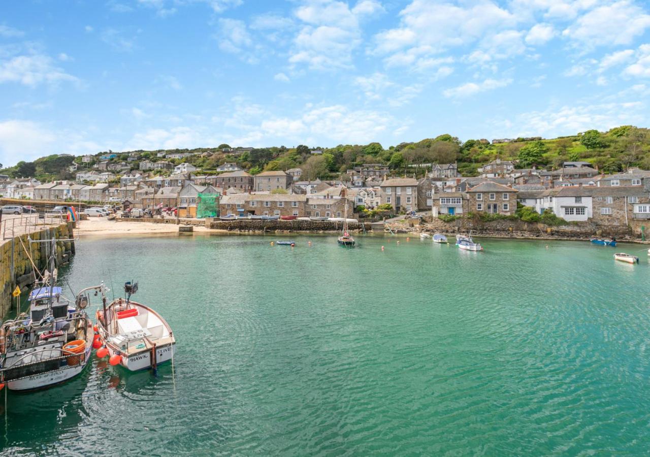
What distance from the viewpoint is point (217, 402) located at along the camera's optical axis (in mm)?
11555

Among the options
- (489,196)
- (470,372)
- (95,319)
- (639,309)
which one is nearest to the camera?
(470,372)

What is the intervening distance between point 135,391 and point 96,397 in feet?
3.88

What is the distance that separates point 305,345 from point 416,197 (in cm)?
6773

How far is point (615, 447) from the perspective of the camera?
986 centimetres

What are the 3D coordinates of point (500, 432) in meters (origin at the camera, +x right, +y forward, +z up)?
(5.31, 10.41, -6.17)

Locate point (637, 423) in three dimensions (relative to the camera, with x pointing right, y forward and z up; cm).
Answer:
(987, 1088, -617)

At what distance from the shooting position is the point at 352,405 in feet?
38.0

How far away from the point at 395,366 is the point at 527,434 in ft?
16.5

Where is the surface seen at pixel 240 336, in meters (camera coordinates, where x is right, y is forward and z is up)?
(-4.16, 16.97, -5.34)

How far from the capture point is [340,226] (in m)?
71.4

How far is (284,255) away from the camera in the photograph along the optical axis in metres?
41.7

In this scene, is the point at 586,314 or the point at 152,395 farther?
the point at 586,314

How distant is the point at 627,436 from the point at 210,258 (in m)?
35.7

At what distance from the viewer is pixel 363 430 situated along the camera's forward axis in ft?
34.0

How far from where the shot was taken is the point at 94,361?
14250 mm

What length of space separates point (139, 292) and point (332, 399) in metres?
17.9

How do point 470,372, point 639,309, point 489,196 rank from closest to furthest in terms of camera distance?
point 470,372, point 639,309, point 489,196

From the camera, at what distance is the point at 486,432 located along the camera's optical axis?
1044 centimetres

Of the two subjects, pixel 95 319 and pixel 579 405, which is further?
pixel 95 319

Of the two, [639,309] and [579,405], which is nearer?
[579,405]

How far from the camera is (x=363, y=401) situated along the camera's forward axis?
464 inches

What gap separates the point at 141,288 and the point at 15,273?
7382 mm
